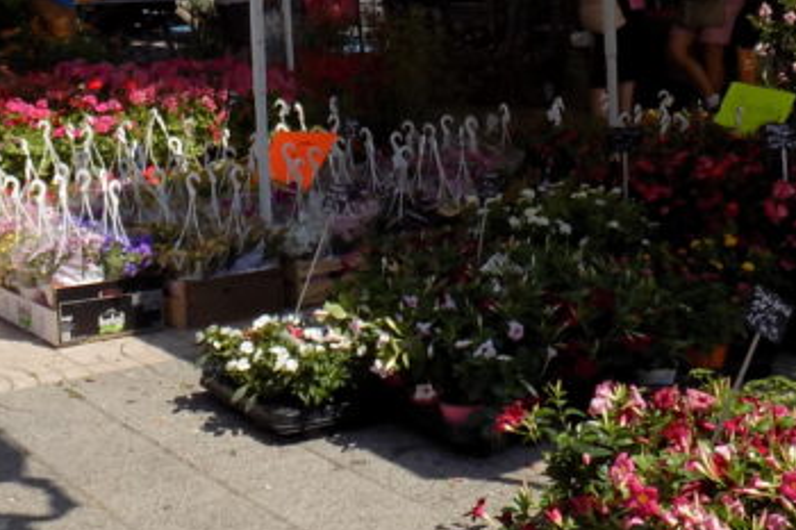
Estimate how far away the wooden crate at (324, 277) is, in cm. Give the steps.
Opposite edges: (291, 277), (358, 260)
True span ≈ 28.9 cm
Span in the image = sqrt((358 - 291)^2 + (277 - 260)^2) = 69 px
Focal length ≈ 1680 px
Depth = focal length * true span / span in the image = 1680 * 28.9 / 69 = 703.7 cm
